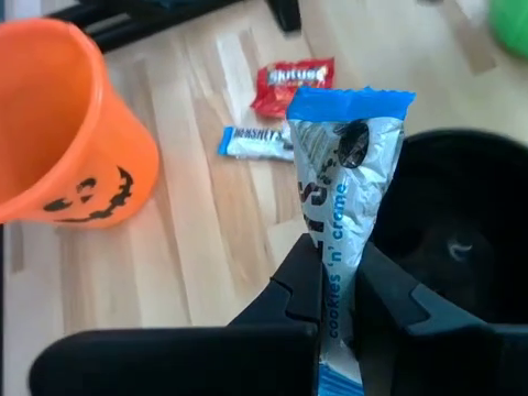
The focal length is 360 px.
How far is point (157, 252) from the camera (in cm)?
34.5
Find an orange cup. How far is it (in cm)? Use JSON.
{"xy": [21, 95], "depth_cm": 31.8}
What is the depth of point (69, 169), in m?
0.23
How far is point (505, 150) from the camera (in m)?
0.21
